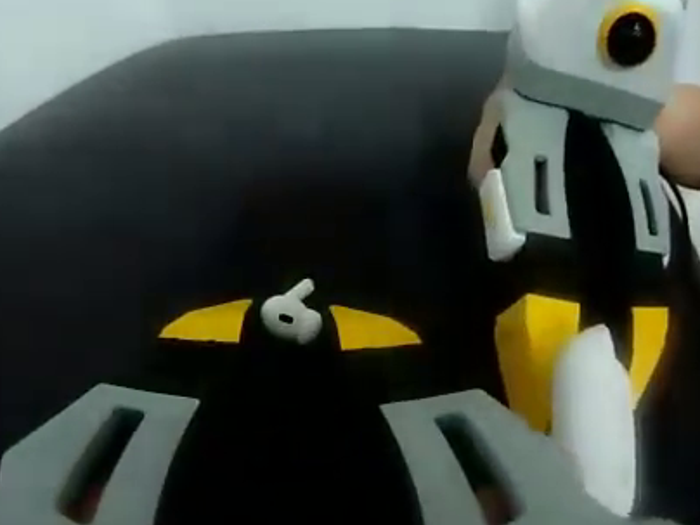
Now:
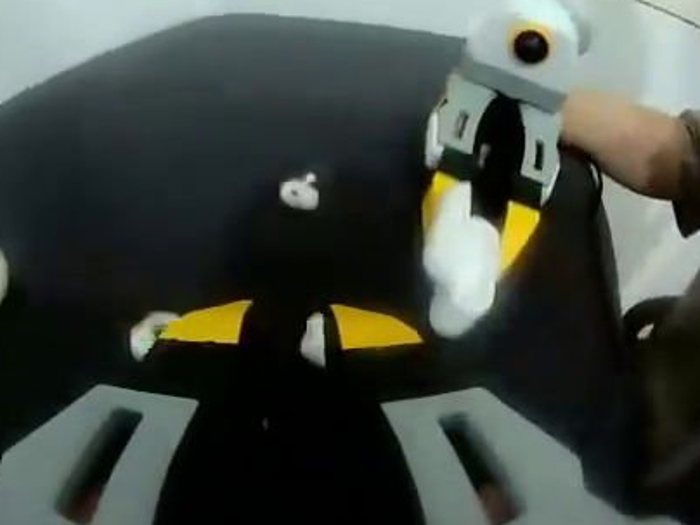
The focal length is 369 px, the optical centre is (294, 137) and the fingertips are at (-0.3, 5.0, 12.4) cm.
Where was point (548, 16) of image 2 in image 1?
out of view
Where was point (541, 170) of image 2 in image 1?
[657, 234]
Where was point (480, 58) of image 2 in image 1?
[550, 62]
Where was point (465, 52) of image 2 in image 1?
[516, 55]
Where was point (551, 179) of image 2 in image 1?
[667, 240]
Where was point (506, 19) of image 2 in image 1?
[594, 0]
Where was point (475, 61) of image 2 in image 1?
[540, 68]
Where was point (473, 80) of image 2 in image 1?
[533, 97]
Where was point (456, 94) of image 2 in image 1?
[517, 126]
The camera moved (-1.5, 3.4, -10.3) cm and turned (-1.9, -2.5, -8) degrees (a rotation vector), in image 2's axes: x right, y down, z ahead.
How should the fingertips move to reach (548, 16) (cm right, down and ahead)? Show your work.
In image 1: out of view, so can't triangulate
Depth by eye: about 17.2 cm
Right of the camera: about 15.1 cm
Down from the camera: about -7.2 cm
Offset = (right, down, depth) - fingertips = (15.1, -7.2, 17.2) - (-0.3, 5.0, 12.4) = (15.4, -12.2, 4.8) cm
Between the fingers? no
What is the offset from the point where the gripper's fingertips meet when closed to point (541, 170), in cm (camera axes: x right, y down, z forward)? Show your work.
In image 1: (657, 234)
Lens distortion: too large to triangulate
Depth by eye: about 18.0 cm
Right of the camera: about 14.5 cm
Down from the camera: about 1.9 cm
Offset = (right, down, depth) - fingertips = (14.5, 1.9, 18.0) - (-0.3, 5.0, 12.4) = (14.8, -3.1, 5.6) cm
Between the fingers? no
